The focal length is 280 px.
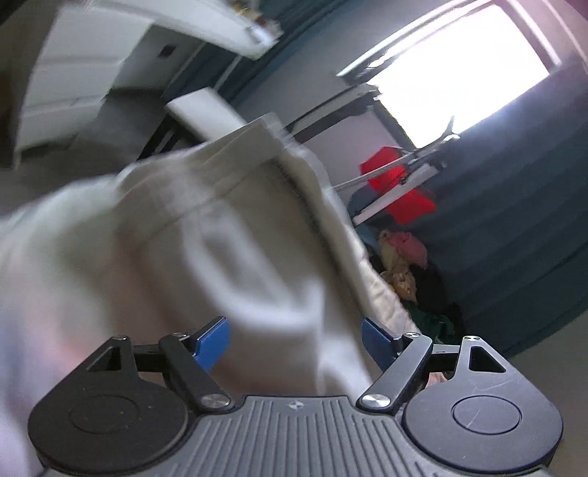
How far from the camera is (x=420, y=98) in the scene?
4.266 feet

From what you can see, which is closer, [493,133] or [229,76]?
[493,133]

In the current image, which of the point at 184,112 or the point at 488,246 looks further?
the point at 488,246

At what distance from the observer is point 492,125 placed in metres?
1.073

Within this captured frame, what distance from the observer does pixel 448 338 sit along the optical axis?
3.926 ft

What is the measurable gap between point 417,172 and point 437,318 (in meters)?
0.729

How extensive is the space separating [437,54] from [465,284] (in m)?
1.430

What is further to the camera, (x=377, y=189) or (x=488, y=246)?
(x=488, y=246)

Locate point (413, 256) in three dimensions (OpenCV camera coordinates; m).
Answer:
(0.607, 0.011, 1.332)

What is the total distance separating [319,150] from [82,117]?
4.150 feet

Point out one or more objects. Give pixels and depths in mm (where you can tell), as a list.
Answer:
- bright window (463,66)
- garment (191,235)
- rack (404,186): 969 mm

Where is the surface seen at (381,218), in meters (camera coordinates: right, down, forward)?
(0.454, -0.190, 1.402)

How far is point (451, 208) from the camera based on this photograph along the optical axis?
133.1 centimetres

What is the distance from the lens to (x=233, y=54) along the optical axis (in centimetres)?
126.0

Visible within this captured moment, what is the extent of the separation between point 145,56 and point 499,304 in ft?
8.593

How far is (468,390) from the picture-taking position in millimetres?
56

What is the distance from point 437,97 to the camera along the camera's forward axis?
126.0 cm

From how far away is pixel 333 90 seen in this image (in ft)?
4.598
